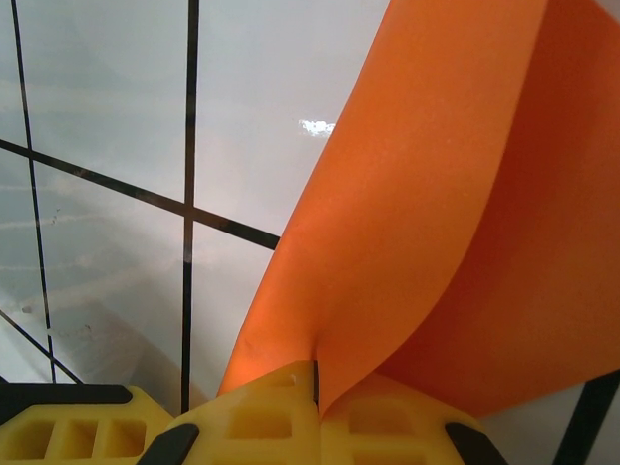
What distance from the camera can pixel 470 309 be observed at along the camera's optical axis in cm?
6.9

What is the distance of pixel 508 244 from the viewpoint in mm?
64

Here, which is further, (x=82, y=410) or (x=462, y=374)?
(x=82, y=410)

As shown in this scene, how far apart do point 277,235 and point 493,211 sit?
0.05 m

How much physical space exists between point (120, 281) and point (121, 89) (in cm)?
6.6

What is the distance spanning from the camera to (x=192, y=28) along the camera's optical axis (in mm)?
97

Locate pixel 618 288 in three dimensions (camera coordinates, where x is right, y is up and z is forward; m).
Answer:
(0.046, -0.008, 0.057)

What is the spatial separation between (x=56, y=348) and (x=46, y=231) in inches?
2.39

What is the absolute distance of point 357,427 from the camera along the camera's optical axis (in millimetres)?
70

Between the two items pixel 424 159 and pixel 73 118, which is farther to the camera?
pixel 73 118

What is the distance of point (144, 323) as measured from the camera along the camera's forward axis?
0.451 ft

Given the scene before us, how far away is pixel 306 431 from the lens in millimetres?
61

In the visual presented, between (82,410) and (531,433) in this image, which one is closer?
(531,433)

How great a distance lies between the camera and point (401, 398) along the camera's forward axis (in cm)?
7.0

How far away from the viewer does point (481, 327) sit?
0.07 metres

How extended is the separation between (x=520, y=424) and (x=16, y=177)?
0.21m

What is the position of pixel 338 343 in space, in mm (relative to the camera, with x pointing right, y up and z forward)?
(6, -24, 84)

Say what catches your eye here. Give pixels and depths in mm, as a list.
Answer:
- paper [442, 193]: 66 mm
